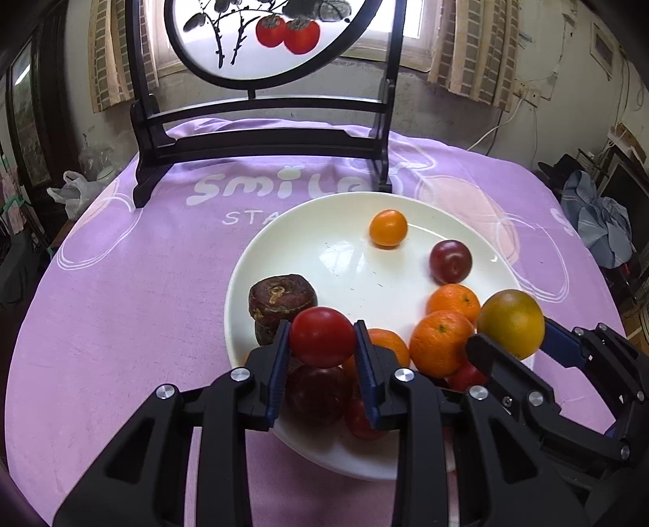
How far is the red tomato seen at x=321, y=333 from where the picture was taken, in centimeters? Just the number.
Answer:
10.3
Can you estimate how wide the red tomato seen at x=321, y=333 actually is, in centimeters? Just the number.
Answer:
3.0
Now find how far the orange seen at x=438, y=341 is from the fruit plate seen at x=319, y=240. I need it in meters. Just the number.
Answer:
0.143
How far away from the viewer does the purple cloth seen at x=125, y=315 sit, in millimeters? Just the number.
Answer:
176
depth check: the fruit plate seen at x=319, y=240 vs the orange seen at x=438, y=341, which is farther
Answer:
fruit plate
